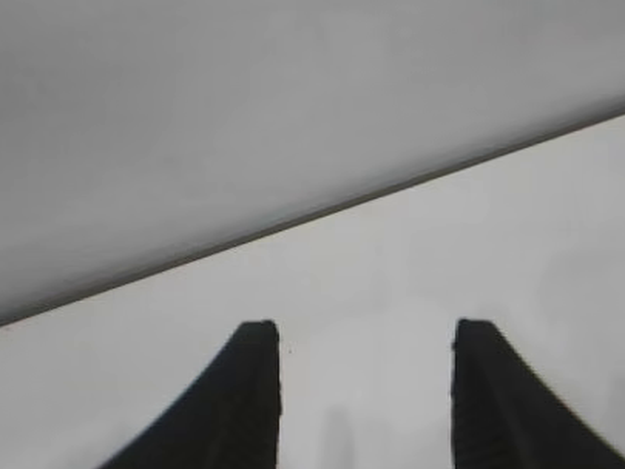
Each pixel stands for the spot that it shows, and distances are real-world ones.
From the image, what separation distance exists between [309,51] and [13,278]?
14.2 cm

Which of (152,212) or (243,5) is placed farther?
(152,212)

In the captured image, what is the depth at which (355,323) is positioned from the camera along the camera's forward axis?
0.30m

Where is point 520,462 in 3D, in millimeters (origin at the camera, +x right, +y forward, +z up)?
(22, 84, -24)

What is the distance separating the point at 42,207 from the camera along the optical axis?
276mm

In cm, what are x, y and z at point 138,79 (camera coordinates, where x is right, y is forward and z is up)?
(-5.1, 23.7, 4.6)

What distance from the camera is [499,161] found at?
1.094 feet

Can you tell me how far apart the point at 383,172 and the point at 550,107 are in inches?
3.13

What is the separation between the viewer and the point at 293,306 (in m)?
0.31

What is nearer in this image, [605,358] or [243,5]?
[243,5]

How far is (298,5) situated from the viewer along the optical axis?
0.23m

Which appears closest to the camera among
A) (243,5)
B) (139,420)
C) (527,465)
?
(527,465)

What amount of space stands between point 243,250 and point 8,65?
0.417ft

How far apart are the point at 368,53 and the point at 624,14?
4.33 inches

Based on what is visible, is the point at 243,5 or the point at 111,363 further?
the point at 111,363

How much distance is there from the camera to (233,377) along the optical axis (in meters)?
0.10

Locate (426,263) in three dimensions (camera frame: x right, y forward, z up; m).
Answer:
(0.045, 0.314, -0.011)

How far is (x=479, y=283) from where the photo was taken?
310 millimetres

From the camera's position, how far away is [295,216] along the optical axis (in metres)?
0.34

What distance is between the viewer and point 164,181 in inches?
11.37

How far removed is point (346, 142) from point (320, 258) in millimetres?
47

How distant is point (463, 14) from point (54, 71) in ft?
0.43

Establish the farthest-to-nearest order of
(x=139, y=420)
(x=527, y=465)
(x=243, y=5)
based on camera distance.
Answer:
(x=139, y=420)
(x=243, y=5)
(x=527, y=465)
